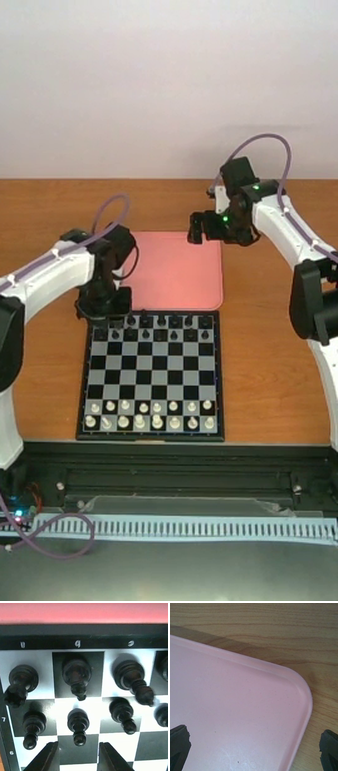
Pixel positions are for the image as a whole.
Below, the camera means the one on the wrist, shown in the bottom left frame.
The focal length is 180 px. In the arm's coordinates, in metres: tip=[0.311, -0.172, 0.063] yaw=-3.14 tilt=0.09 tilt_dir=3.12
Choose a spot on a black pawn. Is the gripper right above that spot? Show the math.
Black pawn: at (78, 724)
Where the gripper would land: (76, 732)
Offset right in the picture ≈ 0.002 m
Offset up in the picture ≈ 0.000 m
Picture right, in the arm's axes = (cos(yaw), sin(yaw)) = (cos(-3.14), sin(-3.14)) = (-1.000, -0.002)
Picture up, in the arm's axes = (-sin(yaw), cos(yaw)) = (0.002, -1.000)
Move = offset right × picture right + offset up × picture up = 0.002 × (-1.000, -0.002) + 0.000 × (0.002, -1.000) = (-0.002, 0.000) m
Goal = tip + move = (0.311, -0.172) + (-0.002, 0.000) = (0.309, -0.172) m
Distance to move = √((-0.002)² + 0.000²) = 0.002 m
Lined up (within 0.02 m)? 0.002 < 0.02, so yes
